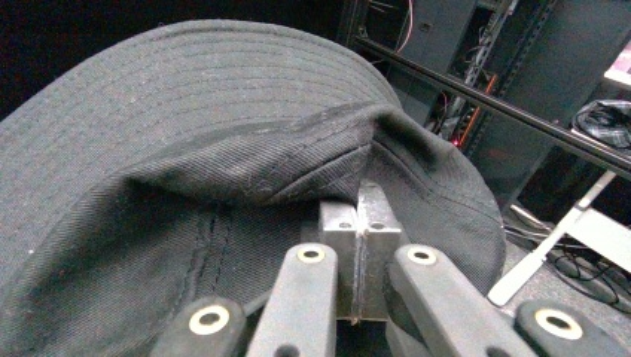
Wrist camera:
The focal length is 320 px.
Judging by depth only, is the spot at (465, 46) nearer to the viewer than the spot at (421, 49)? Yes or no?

no

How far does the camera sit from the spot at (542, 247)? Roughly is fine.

roughly 5 feet

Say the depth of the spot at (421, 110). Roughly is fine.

roughly 5 feet

